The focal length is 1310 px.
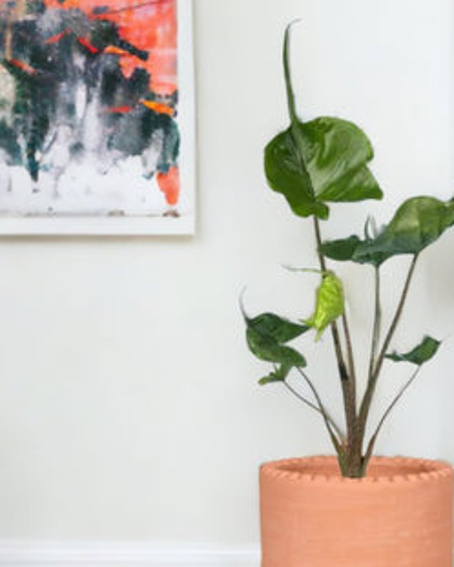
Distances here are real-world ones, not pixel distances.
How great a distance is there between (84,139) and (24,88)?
13 cm

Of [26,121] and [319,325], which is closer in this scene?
[319,325]

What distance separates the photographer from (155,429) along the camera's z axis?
2.18 m

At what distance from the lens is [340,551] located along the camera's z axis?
184 cm

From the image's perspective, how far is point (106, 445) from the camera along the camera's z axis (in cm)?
218

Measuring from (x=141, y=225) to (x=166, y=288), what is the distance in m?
0.12

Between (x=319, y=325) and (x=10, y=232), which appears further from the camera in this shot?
(x=10, y=232)

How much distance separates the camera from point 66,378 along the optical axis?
2176mm

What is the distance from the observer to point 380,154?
215 cm

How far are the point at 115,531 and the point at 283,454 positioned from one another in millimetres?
305

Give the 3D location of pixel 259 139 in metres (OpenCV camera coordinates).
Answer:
(0.05, -0.24, 2.16)

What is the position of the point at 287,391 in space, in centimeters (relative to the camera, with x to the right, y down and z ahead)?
(10, 18, 217)

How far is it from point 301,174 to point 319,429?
490 mm

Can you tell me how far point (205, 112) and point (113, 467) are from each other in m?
0.61

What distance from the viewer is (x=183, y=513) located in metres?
2.18

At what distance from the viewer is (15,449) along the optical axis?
218 centimetres

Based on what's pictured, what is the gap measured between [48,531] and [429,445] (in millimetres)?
647

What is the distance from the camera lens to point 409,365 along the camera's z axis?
217cm

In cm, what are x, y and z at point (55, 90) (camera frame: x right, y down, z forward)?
(-28, -32, 213)

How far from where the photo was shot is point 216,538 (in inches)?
85.8
